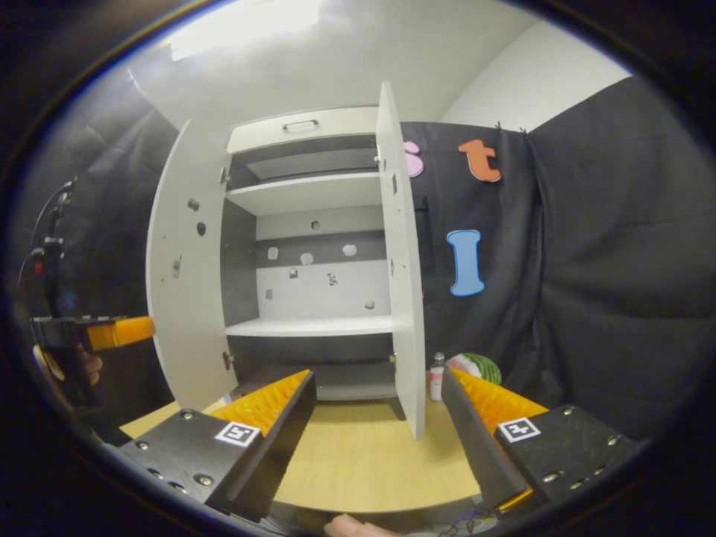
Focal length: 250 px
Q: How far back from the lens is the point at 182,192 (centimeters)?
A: 40.5 cm
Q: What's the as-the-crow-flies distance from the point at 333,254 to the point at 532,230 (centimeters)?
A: 90.5 cm
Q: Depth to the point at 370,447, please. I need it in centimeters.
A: 45.1 cm
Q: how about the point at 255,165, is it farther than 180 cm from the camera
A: No
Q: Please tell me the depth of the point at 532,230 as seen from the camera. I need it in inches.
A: 34.5 in
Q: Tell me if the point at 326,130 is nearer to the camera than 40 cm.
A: No
